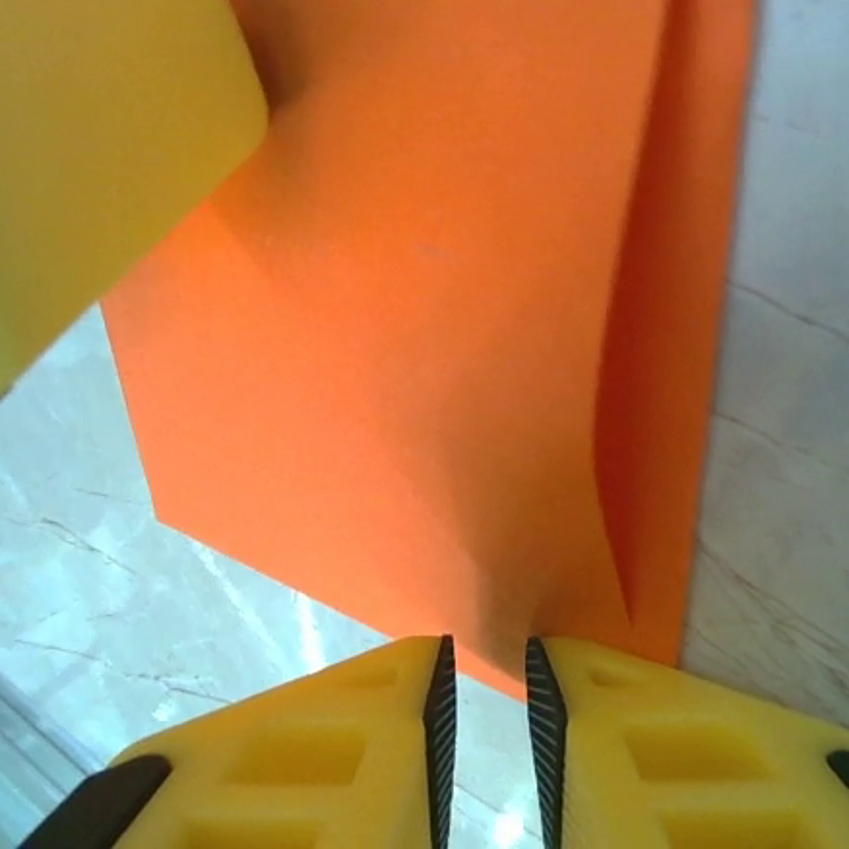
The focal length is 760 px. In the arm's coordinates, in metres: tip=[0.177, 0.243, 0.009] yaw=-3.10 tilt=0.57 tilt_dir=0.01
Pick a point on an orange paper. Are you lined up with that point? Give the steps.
Orange paper: pixel (417, 359)
Going straight down, the gripper lands at: (506, 660)
Offset right in the picture ≈ -0.009 m
Offset up in the picture ≈ 0.039 m
Picture right, in the arm's axes = (cos(yaw), sin(yaw)) = (cos(-3.10), sin(-3.10)) = (-0.999, -0.042)
Picture up, in the arm's axes = (-sin(yaw), cos(yaw)) = (0.042, -0.999)
Move = offset right × picture right + offset up × picture up = -0.009 × (-0.999, -0.042) + 0.039 × (0.042, -0.999) = (0.011, -0.039) m
Goal = tip + move = (0.177, 0.243) + (0.011, -0.039) = (0.188, 0.204) m
Distance to move = √(0.011² + (-0.039)²) = 0.041 m
Lined up (within 0.02 m)? 0.041 ≥ 0.02, so no
